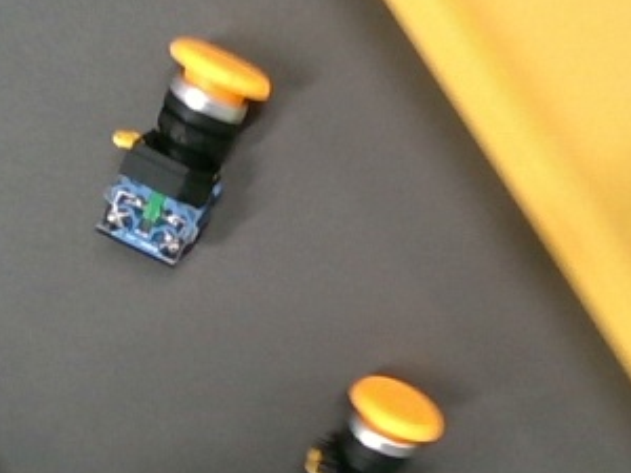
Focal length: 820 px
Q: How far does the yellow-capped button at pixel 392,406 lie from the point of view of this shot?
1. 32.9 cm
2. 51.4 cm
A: 1
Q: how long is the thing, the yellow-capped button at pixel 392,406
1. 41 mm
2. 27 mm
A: 1
